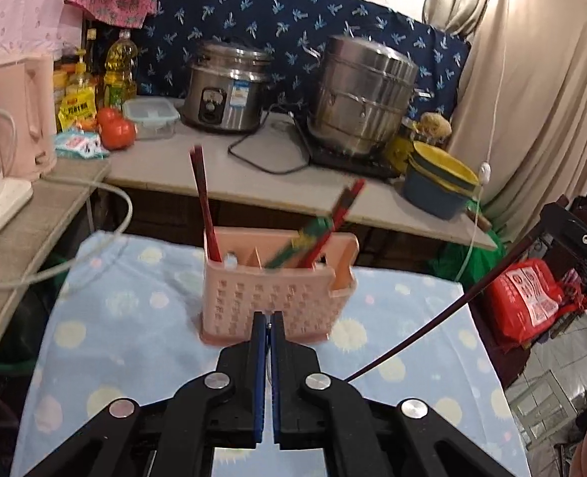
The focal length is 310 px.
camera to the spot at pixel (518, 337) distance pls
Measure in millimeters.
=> Roughly 823 millimeters.
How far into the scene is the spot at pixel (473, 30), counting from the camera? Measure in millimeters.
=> 888 millimeters, roughly.
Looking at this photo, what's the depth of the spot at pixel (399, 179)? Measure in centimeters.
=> 96.4 centimeters or so.
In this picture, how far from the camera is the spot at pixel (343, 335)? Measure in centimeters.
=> I'd say 44.4 centimeters.
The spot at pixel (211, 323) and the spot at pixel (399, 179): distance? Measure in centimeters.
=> It comes to 81.2 centimeters.
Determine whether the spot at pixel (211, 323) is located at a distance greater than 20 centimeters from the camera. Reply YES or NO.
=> YES
